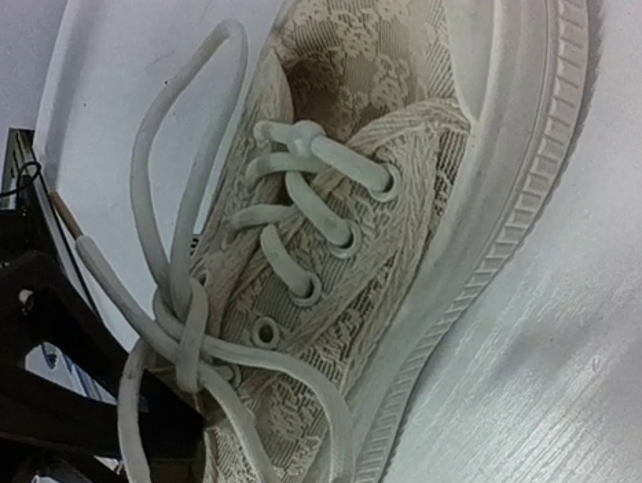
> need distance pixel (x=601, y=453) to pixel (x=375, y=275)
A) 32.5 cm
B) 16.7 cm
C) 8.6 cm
C) 8.6 cm
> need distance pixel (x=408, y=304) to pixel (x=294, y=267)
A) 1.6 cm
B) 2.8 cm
B) 2.8 cm
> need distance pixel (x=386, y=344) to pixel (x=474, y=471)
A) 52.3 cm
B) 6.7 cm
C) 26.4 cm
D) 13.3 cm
B) 6.7 cm
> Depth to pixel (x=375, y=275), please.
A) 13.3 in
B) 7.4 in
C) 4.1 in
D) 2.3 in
C) 4.1 in
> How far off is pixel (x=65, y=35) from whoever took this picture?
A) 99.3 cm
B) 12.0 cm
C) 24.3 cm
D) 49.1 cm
D) 49.1 cm
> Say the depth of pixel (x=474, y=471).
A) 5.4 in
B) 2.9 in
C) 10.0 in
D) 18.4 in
A) 5.4 in
